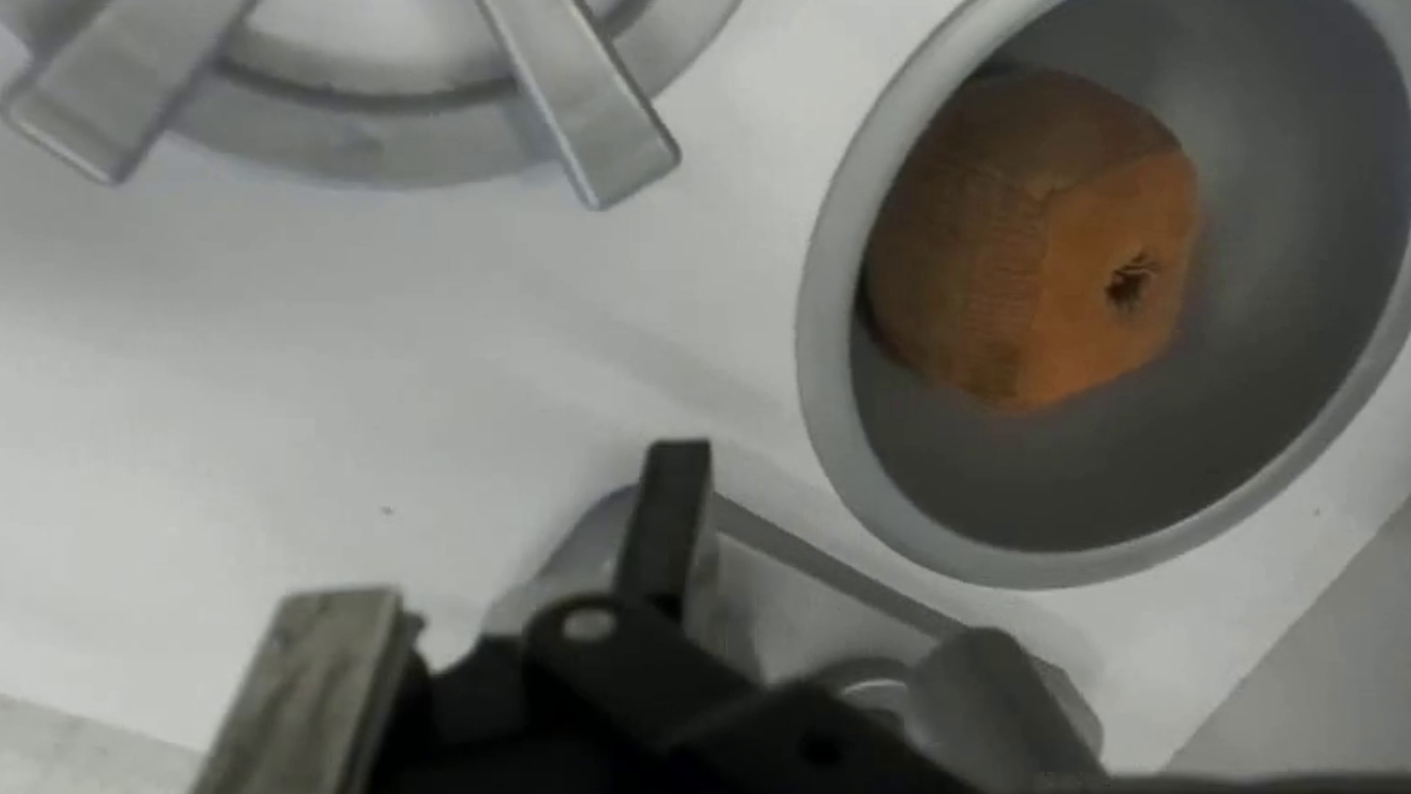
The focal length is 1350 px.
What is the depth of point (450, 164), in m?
0.243
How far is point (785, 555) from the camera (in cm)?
30.6
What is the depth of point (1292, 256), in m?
0.352
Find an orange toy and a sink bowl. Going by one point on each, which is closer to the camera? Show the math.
Orange toy: pixel (1037, 234), depth ≈ 30.1 cm
Sink bowl: pixel (1406, 288), depth ≈ 34.4 cm
Comparison: 30.1 < 34.4
Closer: orange toy
